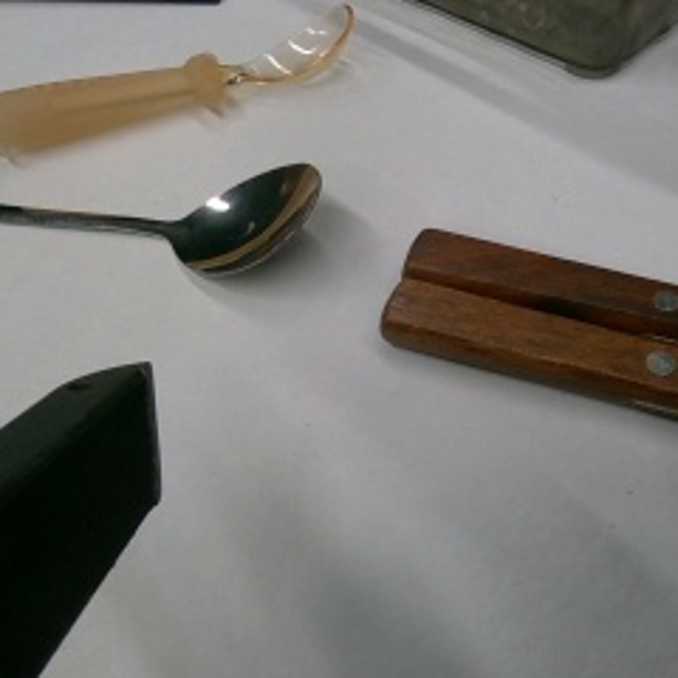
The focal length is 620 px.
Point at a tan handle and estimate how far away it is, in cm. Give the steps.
Pixel: (40, 117)
Edge pixels: (96, 78), (106, 131)
Size in pixels = √((106 − 96)² + (131 − 78)²) = 54 px
Physical size ≈ 1.7 cm
Depth = focal length × physical size / size in pixels = 620 × 1.7 / 54 = 19.5 cm
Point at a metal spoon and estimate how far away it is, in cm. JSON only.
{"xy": [235, 230], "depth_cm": 15.8}
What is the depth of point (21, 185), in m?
0.20
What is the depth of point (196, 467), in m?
0.13
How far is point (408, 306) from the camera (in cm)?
14.2
